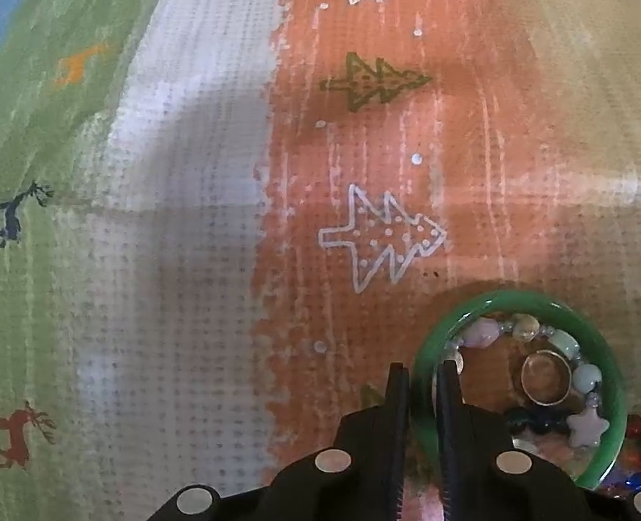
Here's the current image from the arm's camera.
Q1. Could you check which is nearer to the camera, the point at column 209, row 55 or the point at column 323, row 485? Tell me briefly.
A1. Looks like the point at column 323, row 485.

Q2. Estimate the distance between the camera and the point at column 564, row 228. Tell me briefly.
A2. About 14.1 cm.

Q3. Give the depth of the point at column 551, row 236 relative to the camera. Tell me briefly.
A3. Maybe 14.1 cm.

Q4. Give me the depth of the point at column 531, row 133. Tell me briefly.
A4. Depth: 15.2 cm.

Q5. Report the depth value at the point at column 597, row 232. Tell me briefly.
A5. Estimated at 14.0 cm.

